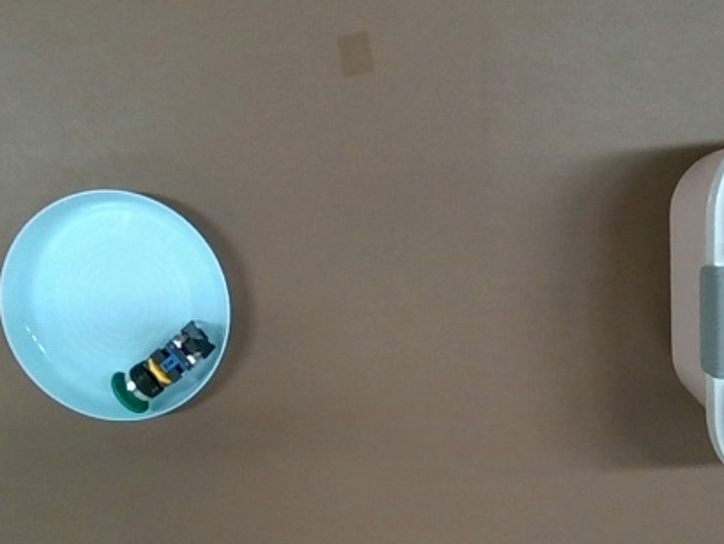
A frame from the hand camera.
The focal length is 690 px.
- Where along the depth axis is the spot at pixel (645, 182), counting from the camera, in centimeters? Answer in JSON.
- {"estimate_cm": 52.0}
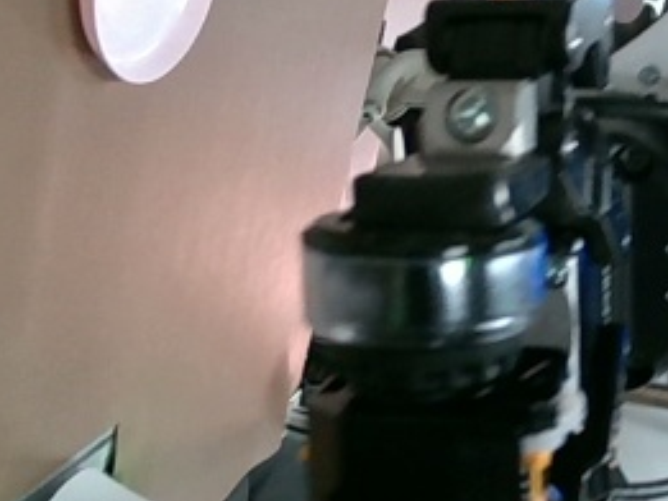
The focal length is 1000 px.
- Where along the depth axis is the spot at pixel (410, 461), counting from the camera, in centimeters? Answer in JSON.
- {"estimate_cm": 17.3}
